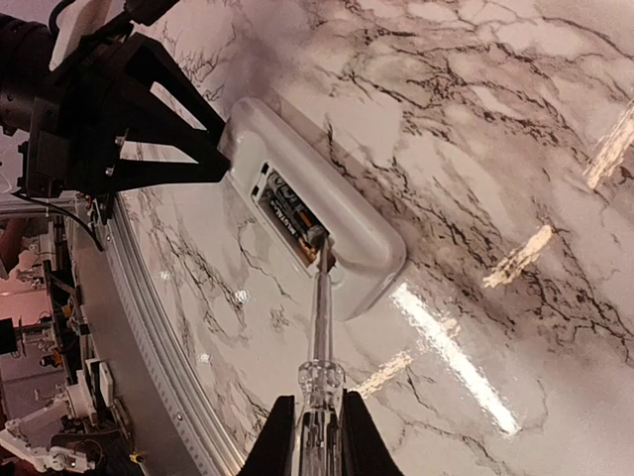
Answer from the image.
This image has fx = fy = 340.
How far off is the point at column 215, row 24 from the point at column 117, row 254 (cm)? Use a full sentence. In the real scene, the point at column 117, row 254 and the point at column 215, row 24 are separated by 33.4 cm, point to point.
How far off is the point at column 350, row 409 from the point at column 436, row 421 (cm)? Use a full sentence. In the real scene, the point at column 436, row 421 and the point at column 350, row 409 are separated by 7.9 cm, point to point.
How far off is the point at column 475, row 351 from the point at column 412, row 114 (cm)? Use a full sentence. In the real scene, the point at column 412, row 114 and the point at column 475, row 351 are separated by 9.9 cm, point to point.
The point at column 475, row 351 vs the point at column 117, row 254, which is nearer the lens? Use a full sentence. Looking at the point at column 475, row 351 and the point at column 117, row 254, what sits nearer the lens is the point at column 475, row 351.
